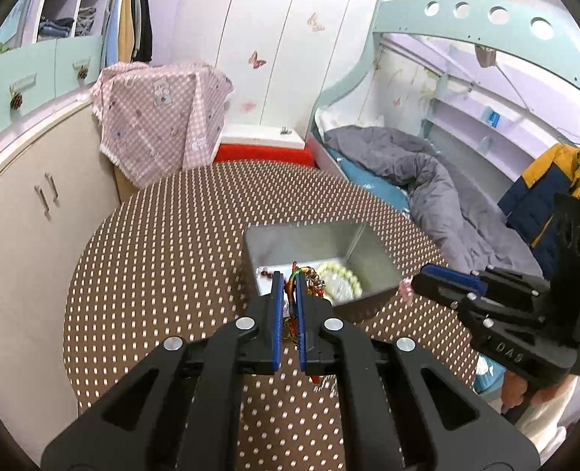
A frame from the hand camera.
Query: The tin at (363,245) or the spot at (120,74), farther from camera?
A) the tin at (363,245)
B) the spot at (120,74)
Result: B)
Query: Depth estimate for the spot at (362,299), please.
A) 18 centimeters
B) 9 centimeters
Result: A)
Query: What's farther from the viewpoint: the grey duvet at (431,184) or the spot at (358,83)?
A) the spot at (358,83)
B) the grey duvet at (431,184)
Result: A)
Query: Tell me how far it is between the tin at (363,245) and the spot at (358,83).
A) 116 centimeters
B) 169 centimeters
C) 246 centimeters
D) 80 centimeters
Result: B)
